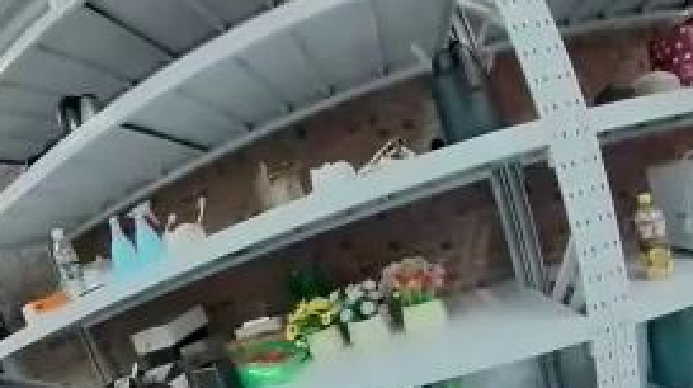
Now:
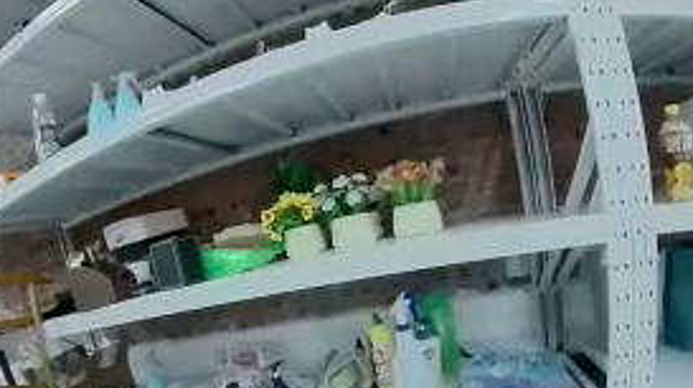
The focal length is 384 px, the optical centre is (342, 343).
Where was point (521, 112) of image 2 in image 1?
[504, 188]
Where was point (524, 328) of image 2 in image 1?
[527, 376]
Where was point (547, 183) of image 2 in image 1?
[534, 250]
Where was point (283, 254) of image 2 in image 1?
[307, 356]
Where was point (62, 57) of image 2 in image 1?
[71, 183]
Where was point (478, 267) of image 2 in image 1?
hidden
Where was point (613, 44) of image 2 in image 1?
[589, 163]
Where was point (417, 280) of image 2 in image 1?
hidden
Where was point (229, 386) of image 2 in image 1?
out of view
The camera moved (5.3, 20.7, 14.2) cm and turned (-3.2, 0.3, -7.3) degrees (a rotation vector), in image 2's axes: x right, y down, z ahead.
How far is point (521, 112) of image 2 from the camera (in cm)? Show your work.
Same point in image 1: (504, 188)
Lens distortion: too large to triangulate
Estimated depth ≈ 105.0 cm
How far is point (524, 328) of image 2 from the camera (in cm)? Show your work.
Same point in image 1: (527, 376)
Lens distortion: too large to triangulate
Estimated depth ≈ 129.3 cm
